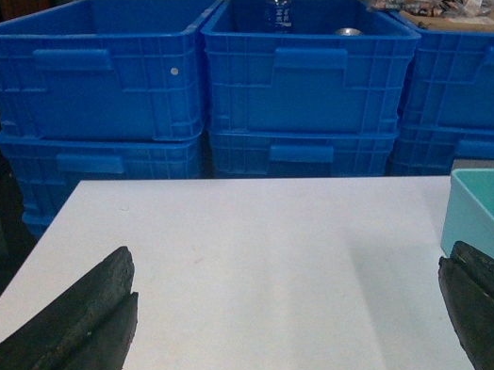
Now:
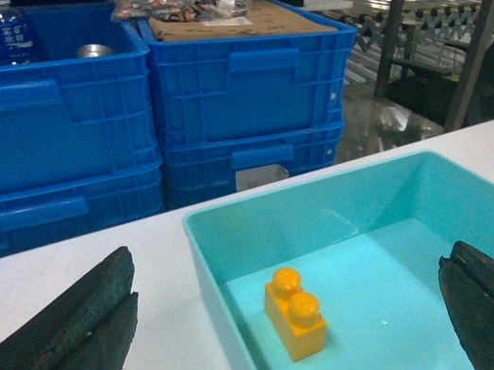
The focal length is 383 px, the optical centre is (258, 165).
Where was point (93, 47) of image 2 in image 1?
[348, 30]
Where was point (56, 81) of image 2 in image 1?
[347, 51]
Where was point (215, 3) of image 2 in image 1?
[462, 1]
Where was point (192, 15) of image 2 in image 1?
[439, 11]
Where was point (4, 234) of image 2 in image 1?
[267, 163]
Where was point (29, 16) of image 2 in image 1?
[292, 1]
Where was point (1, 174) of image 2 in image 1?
[282, 117]
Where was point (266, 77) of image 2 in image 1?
out of view
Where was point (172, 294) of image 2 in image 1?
[413, 236]
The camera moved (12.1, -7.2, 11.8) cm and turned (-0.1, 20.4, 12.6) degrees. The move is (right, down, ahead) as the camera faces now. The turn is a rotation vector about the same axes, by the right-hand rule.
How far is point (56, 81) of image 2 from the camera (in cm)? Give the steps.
Match in image 1: (347, 51)
Lens distortion: small
Corrected for the turn = (347, 51) rotated by (0.1, -20.4, -12.6) degrees = (183, 49)
Parallax in x = 183 - 56 = 127 px
Pixels from centre = 183 - 258 = -75 px
Depth = (focal length * move right - pixels from centre * move ahead) / parallax = (383 * 12.1 - (-75) * 11.8) / 127 = (4634.3 - (-885)) / 127 = 5519.3 / 127 = 43.5 cm
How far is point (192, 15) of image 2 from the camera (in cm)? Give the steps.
Match in image 1: (439, 11)
Lens distortion: small
Corrected for the turn = (439, 11) rotated by (0.1, -20.4, -12.6) degrees = (258, 4)
Parallax in x = 258 - 192 = 66 px
Pixels from centre = 258 - 258 = 0 px
Depth = (focal length * move right - pixels from centre * move ahead) / parallax = (383 * 12.1 - 0 * 11.8) / 66 = (4634.3 - 0) / 66 = 4634.3 / 66 = 70.2 cm
